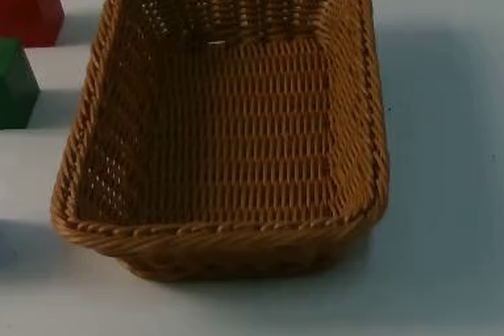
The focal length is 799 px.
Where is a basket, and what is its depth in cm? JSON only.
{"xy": [219, 226], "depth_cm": 45.3}
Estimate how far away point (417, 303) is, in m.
0.491
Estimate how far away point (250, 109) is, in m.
0.616
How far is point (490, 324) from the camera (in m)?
0.478
